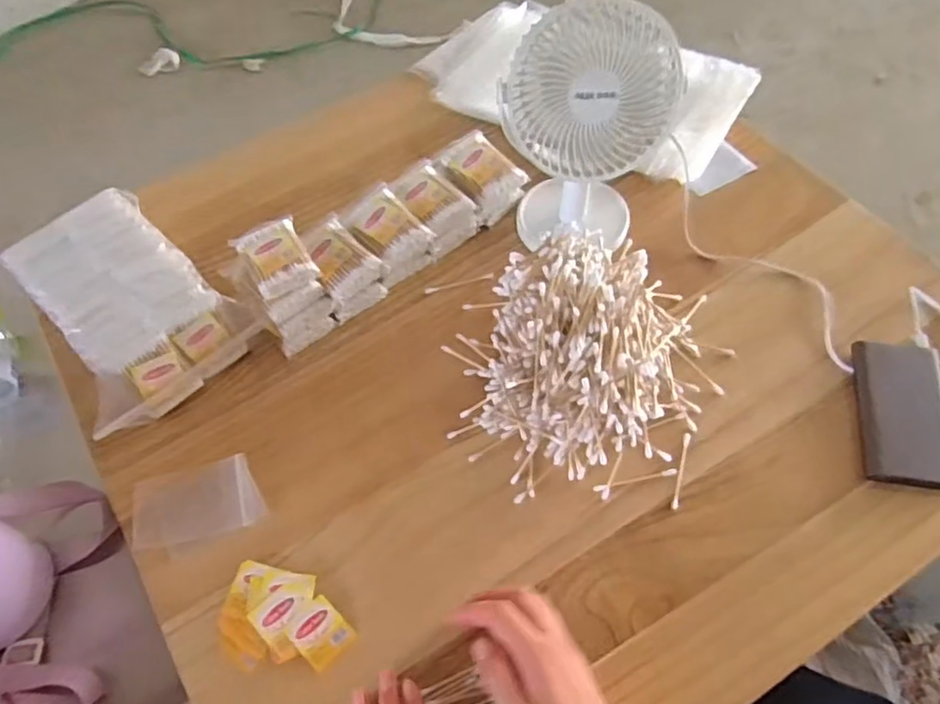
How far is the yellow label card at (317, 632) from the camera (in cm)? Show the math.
Endpoints: (295, 610), (338, 656)
Physical span ≈ 4.7 cm
Span in the image = √((338 - 295)² + (656 - 610)²) = 63 px
Focal length ≈ 670 px
Depth = focal length × physical span / span in the image = 670 × 4.7 / 63 = 50.0 cm
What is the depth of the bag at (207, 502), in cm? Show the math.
Endpoints: (131, 530), (259, 488)
Physical span ≈ 11.3 cm
Span in the image = √((259 - 131)² + (530 - 488)²) = 135 px
Depth = focal length × physical span / span in the image = 670 × 11.3 / 135 = 56.1 cm
